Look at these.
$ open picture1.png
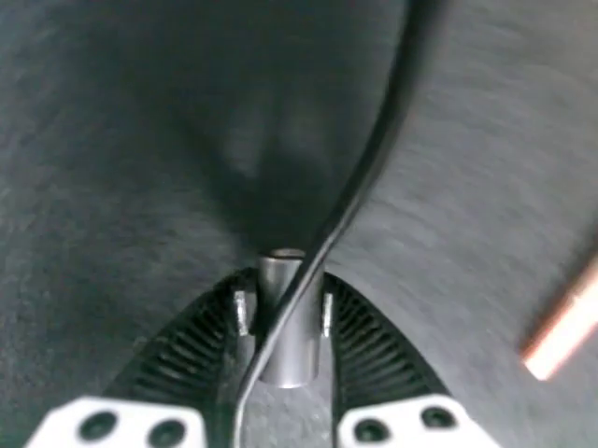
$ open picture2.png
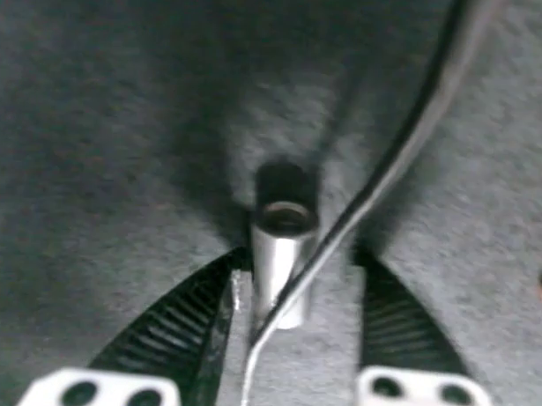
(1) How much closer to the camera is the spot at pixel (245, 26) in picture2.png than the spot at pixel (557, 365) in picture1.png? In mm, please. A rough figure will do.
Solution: 68
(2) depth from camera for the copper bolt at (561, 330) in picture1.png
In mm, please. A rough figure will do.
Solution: 148
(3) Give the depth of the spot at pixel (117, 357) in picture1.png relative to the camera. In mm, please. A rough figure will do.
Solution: 149
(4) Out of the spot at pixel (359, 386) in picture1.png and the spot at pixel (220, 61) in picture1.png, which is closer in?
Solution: spot at pixel (359, 386) in picture1.png
